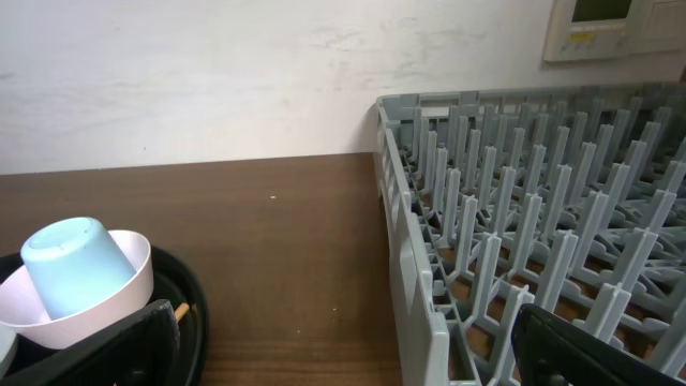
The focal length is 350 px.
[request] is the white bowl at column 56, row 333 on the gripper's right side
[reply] nope
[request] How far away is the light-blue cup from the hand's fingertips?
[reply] around 29.9 centimetres
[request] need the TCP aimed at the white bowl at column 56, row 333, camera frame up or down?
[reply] down
